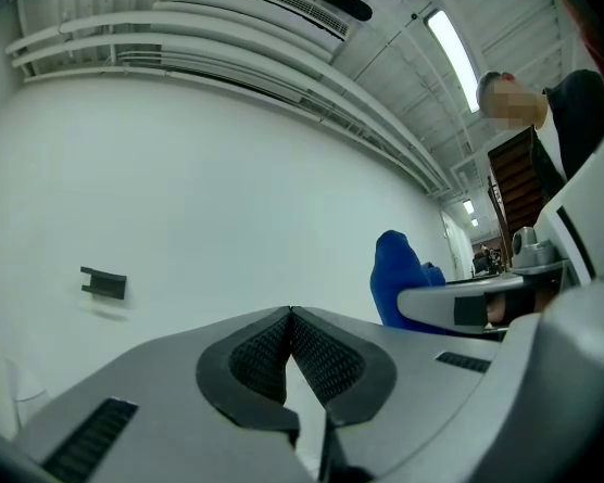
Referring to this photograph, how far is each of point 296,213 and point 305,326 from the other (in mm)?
982

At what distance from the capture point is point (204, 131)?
83.6 centimetres

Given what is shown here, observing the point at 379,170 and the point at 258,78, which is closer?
the point at 258,78

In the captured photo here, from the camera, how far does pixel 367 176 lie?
1.734 metres

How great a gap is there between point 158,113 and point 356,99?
6.092 ft

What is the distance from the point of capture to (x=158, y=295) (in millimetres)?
536

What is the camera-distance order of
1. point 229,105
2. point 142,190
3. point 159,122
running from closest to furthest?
point 142,190
point 159,122
point 229,105

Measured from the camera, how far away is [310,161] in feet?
4.195

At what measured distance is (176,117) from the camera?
741 mm

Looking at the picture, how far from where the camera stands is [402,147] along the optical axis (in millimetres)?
1823

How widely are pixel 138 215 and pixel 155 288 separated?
14.10 inches

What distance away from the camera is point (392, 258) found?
0.146 metres

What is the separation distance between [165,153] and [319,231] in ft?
3.583

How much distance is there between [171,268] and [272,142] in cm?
109.5

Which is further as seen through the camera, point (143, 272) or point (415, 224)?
point (415, 224)

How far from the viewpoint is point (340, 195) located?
1.350m

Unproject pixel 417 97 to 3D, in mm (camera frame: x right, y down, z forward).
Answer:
(1548, -1812, 1410)

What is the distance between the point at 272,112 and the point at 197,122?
2.364 ft

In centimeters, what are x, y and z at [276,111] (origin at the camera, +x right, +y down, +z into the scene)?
(-22.6, -124.3, 126.6)

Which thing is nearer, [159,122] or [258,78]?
[159,122]

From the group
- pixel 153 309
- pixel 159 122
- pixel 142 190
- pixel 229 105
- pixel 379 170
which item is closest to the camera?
pixel 153 309

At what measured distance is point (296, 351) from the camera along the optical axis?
0.102 metres

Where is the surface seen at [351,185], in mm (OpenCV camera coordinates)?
(484, -541, 1497)
